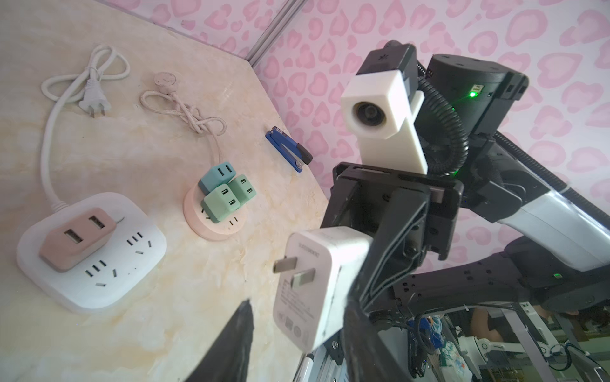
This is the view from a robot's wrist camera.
### How far left or right should I steer the arm to line up with the white power strip at x=90, y=287 (cm)? A rough figure will do. Format: JSON Positive means left.
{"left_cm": 19}

### distance from fingertips to the white plug at x=318, y=268 (cm)? A rough figure will do. Format: JSON
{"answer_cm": 2}

### The white power strip at x=90, y=287 — how far ahead of the fingertips along the approach axis (cm)? A rough figure will do. Format: JSON
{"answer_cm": 8}

